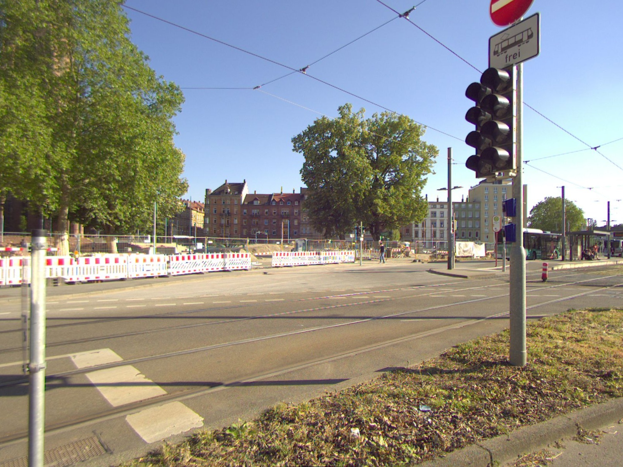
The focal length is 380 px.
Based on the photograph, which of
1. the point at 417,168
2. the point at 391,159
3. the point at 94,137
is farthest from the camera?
the point at 417,168

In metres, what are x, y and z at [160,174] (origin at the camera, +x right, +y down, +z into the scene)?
(-13.23, -4.97, 33.67)

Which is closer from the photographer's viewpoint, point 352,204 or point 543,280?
point 543,280

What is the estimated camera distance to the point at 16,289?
11916 mm

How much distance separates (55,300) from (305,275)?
10.2 metres

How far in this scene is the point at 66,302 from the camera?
9638 millimetres

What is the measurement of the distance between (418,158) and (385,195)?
1427 cm

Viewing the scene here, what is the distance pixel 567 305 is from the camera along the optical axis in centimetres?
940

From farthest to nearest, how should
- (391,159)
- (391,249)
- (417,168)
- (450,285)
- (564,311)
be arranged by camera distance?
(417,168), (391,159), (391,249), (450,285), (564,311)

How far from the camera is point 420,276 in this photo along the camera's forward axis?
17534mm

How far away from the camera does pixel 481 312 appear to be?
825cm

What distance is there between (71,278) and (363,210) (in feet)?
140

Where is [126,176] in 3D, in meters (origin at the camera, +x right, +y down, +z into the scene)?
(-14.03, -4.18, 29.21)

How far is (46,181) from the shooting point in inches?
949

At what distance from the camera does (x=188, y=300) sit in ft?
32.3

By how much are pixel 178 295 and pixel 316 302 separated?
421cm

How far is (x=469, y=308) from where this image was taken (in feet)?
28.9

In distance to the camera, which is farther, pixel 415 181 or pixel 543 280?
pixel 415 181

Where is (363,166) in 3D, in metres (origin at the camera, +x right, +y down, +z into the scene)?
(6.61, -8.22, 49.19)

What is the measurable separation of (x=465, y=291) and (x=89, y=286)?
1223 cm

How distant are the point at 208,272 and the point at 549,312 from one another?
16175 mm

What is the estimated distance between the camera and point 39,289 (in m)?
11.8

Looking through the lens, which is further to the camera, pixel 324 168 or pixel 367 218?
pixel 367 218
